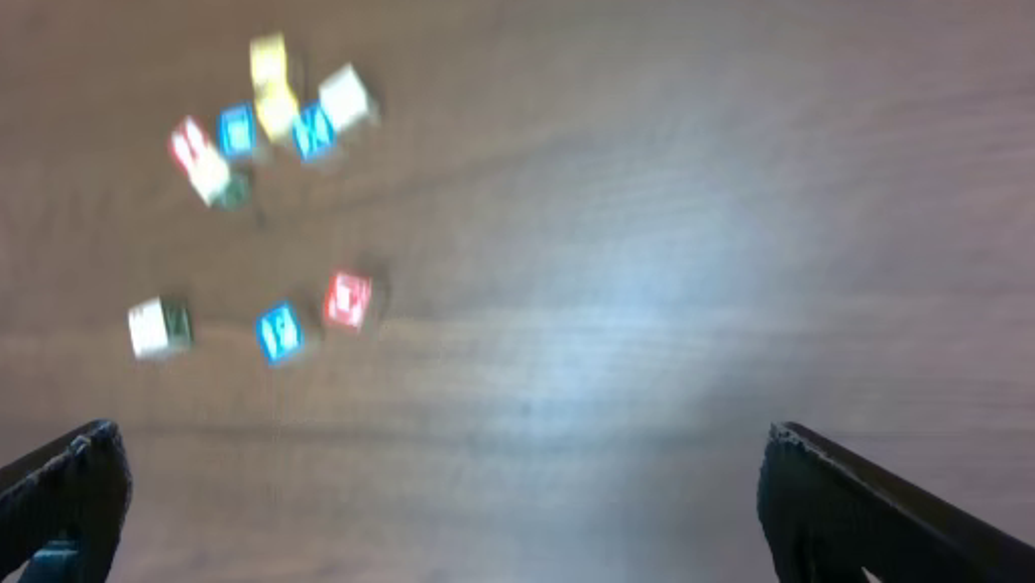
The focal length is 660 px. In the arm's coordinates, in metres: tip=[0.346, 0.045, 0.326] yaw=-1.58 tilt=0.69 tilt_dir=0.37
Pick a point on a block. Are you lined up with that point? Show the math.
Block: pixel (350, 297)
Where the gripper would land, going straight down: (599, 381)
Error right in the picture ≈ -0.158 m
Error up in the picture ≈ 0.054 m
Picture right, in the arm's axes = (cos(yaw), sin(yaw)) = (cos(-1.58), sin(-1.58)) = (-0.009, -1.000)
Picture up, in the arm's axes = (-sin(yaw), cos(yaw)) = (1.000, -0.009)
Move = error right * picture right + error up * picture up = -0.158 * (-0.009, -1.000) + 0.054 * (1.000, -0.009) = (0.055, 0.158) m
Goal = tip + move = (0.346, 0.045) + (0.055, 0.158) = (0.401, 0.203) m
Length of the move = sqrt(0.055^2 + 0.158^2) = 0.167 m
Lined up (within 0.02 m)? 0.167 >= 0.02, so no
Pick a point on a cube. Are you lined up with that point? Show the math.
Cube: pixel (156, 319)
Where the gripper would land, going straight down: (599, 381)
Error right in the picture ≈ -0.317 m
Error up in the picture ≈ 0.040 m
Picture right, in the arm's axes = (cos(yaw), sin(yaw)) = (cos(-1.58), sin(-1.58)) = (-0.009, -1.000)
Picture up, in the arm's axes = (-sin(yaw), cos(yaw)) = (1.000, -0.009)
Move = error right * picture right + error up * picture up = -0.317 * (-0.009, -1.000) + 0.040 * (1.000, -0.009) = (0.043, 0.317) m
Goal = tip + move = (0.346, 0.045) + (0.043, 0.317) = (0.389, 0.362) m
Length of the move = sqrt(0.043^2 + 0.317^2) = 0.320 m
Lined up (within 0.02 m)? 0.320 >= 0.02, so no
